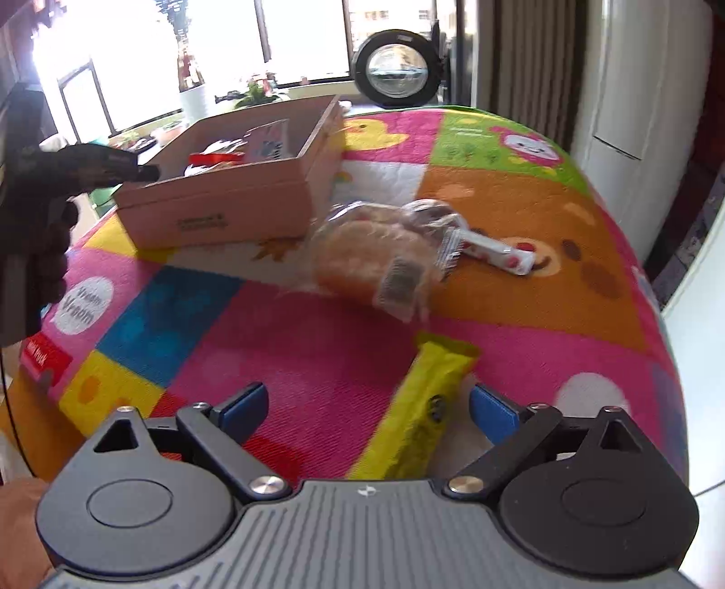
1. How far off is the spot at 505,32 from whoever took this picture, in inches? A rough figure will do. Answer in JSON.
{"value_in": 24}
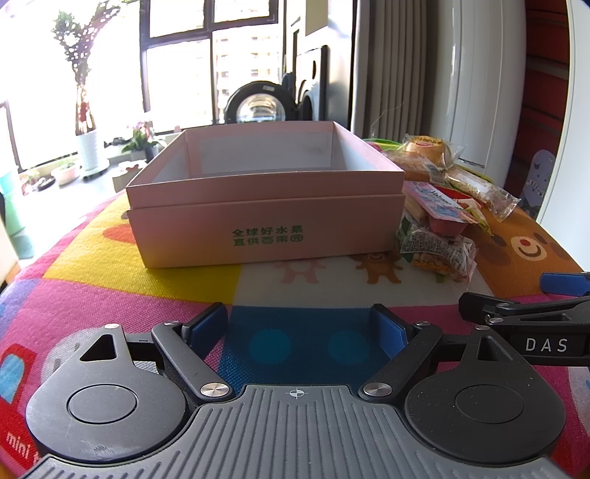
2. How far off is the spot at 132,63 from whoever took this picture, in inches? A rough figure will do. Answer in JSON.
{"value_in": 75}
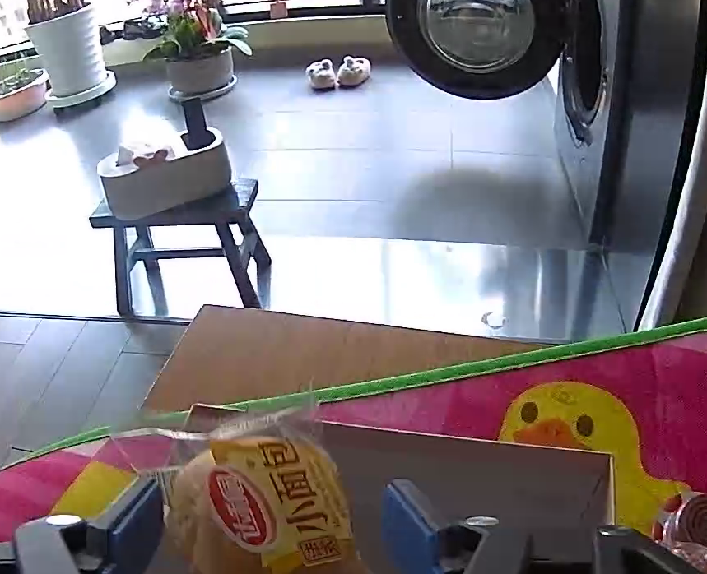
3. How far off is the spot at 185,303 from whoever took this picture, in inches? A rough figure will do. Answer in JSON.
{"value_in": 50}
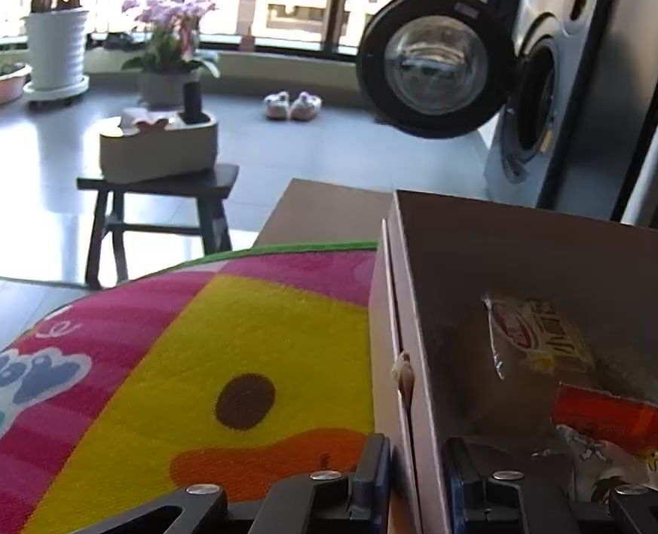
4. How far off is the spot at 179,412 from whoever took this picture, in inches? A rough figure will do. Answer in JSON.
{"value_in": 8}
